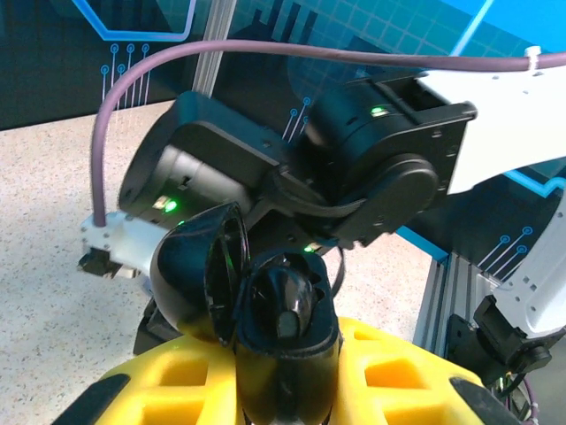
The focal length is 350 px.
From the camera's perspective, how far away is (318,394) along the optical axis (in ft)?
0.206

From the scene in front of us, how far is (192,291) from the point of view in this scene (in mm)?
64

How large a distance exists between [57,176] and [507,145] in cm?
56.1

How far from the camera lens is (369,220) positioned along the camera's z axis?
17.4cm

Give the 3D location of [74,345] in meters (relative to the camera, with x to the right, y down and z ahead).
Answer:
(-0.209, 0.134, 0.342)

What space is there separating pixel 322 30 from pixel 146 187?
2.288 feet

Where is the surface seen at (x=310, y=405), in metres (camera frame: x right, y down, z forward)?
(0.005, 0.035, 0.063)

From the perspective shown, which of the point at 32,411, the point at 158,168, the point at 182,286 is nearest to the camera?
the point at 182,286

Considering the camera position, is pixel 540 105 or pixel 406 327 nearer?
pixel 540 105

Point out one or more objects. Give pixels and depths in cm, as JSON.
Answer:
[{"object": "black round charging case", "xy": [283, 310], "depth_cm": 6.3}]

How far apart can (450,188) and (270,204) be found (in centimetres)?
10.2

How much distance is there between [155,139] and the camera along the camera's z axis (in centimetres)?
16.9

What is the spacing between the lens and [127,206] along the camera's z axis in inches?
6.30

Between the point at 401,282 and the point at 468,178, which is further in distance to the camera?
the point at 401,282

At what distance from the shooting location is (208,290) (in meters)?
0.065

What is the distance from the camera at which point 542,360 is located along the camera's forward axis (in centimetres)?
40.8

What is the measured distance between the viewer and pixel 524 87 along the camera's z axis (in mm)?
181

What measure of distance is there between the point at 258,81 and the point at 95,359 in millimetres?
693
